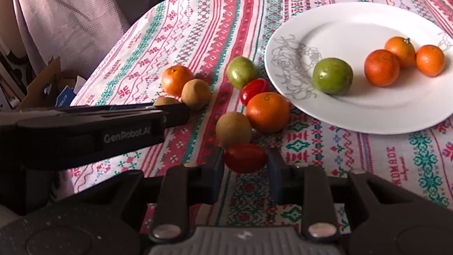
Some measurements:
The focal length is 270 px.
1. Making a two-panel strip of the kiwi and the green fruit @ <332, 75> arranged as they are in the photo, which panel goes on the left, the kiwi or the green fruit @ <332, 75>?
the kiwi
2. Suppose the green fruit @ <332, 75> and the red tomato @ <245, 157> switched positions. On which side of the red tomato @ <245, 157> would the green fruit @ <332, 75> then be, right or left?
left
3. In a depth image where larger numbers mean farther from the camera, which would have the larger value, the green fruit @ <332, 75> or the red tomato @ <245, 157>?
the green fruit
